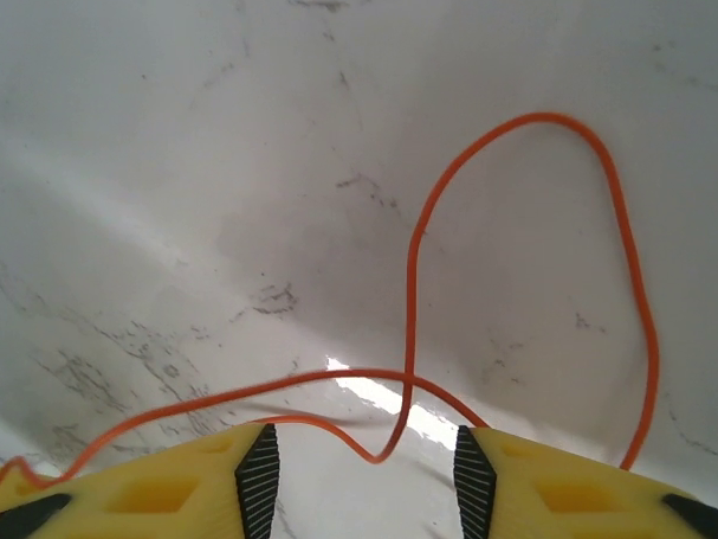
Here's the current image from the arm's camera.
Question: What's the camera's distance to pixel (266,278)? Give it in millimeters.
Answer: Around 121 millimeters.

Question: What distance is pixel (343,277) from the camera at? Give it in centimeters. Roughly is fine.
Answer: Around 11 centimeters.

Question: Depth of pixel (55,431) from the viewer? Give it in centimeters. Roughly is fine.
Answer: Around 16 centimeters.

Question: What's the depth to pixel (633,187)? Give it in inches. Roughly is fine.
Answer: Around 3 inches.

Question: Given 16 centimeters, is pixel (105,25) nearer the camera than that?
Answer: Yes.

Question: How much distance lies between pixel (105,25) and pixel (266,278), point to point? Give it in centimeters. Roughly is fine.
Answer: Around 8 centimeters.

